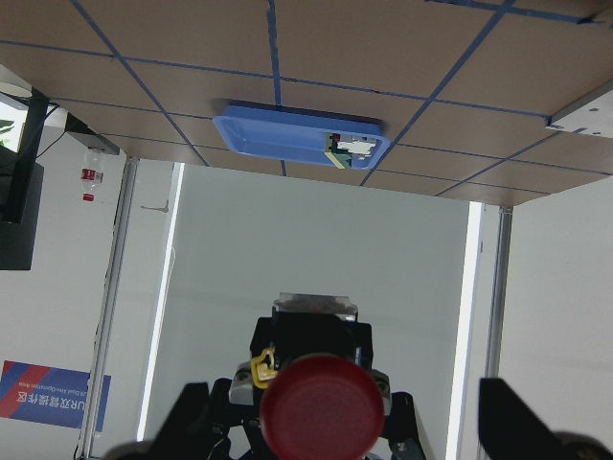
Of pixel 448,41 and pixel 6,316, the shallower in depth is pixel 448,41.
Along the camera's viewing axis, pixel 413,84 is 0.646 m out.
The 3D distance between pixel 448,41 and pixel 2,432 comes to 3.019 m.
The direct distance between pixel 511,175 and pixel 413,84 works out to 0.532 m.
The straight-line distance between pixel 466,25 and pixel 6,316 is 2.846 m.
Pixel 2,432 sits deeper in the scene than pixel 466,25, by 1.979 m.
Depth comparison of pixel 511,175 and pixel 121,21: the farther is pixel 511,175.
